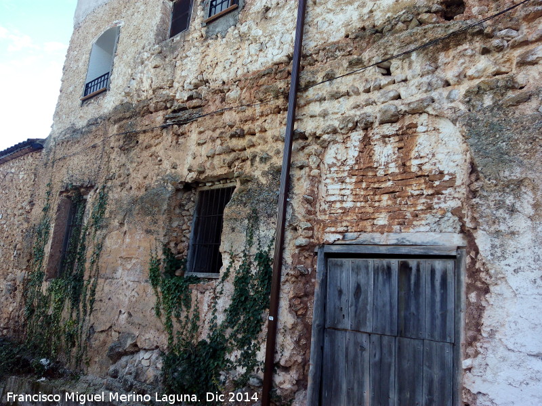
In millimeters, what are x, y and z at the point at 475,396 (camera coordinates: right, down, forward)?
(1510, 1430, 3078)

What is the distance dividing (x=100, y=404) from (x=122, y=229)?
236cm

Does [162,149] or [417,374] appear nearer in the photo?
[417,374]

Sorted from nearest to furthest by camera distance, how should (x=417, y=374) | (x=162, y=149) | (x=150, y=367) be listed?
(x=417, y=374)
(x=150, y=367)
(x=162, y=149)

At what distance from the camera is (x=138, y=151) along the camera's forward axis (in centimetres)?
646

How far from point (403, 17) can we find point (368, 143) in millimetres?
1298

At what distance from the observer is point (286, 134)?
14.9 feet

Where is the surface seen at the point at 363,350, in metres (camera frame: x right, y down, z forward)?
(0.84, 1.34, 3.78)

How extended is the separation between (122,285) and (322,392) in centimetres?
332

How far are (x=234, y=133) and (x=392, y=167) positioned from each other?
215cm

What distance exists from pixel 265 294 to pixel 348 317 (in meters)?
0.92

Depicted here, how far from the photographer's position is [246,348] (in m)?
4.38

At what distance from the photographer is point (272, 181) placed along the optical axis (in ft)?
15.4

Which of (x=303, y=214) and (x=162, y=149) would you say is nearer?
(x=303, y=214)

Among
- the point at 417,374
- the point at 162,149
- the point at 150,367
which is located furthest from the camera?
the point at 162,149

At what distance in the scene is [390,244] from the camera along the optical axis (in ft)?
12.3

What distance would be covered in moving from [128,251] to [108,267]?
1.56ft

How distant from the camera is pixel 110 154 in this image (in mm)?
6938

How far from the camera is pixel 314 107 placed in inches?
179

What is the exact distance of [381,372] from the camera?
362 centimetres

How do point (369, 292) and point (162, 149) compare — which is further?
point (162, 149)

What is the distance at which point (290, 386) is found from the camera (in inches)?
157

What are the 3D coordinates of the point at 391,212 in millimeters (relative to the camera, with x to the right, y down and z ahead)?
(1095, 89, 3771)
